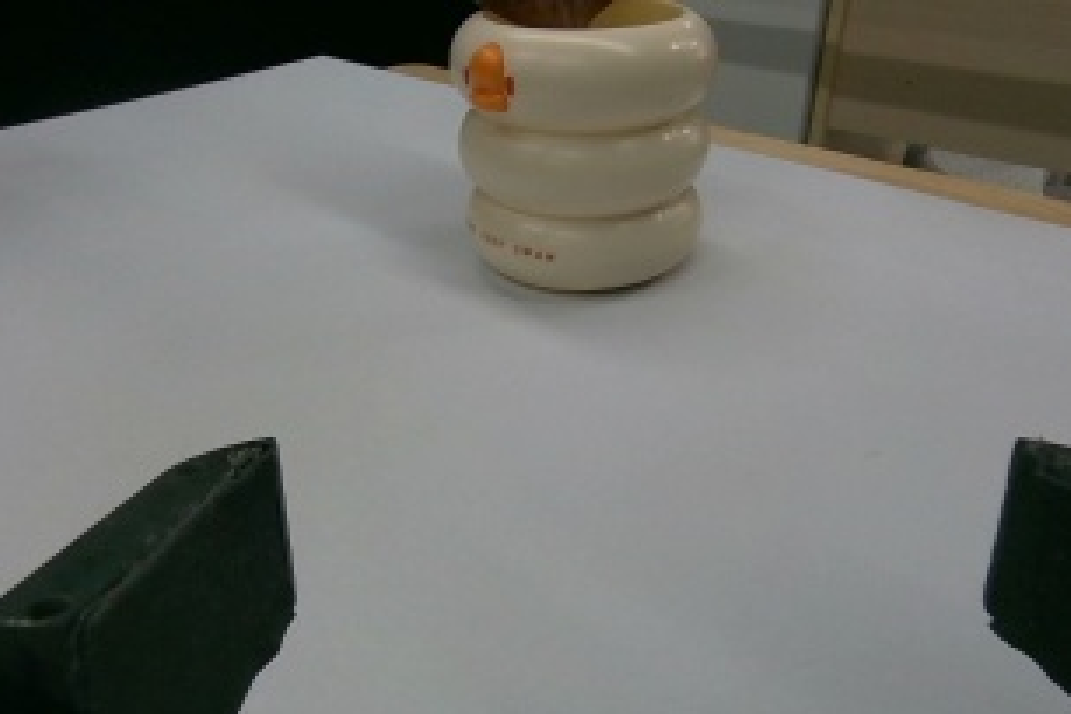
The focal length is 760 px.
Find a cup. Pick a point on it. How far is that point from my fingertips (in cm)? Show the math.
Where the fingertips would meet: at (629, 463), depth ≈ 11.2 cm
Cup: at (582, 134), depth ≈ 27.6 cm
Forward = object depth - fingertip depth = 27.6 - 11.2 = 16.4 cm
Right of the fingertips ≈ -0.4 cm
Down from the fingertips ≈ -11.0 cm
Distance = sqrt(forward^2 + right^2 + down^2) = sqrt(16.4^2 + (-0.4)^2 + (-11.0)^2) = 19.8 cm
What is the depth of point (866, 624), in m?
0.182
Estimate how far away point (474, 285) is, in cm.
32.5
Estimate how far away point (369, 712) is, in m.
0.166
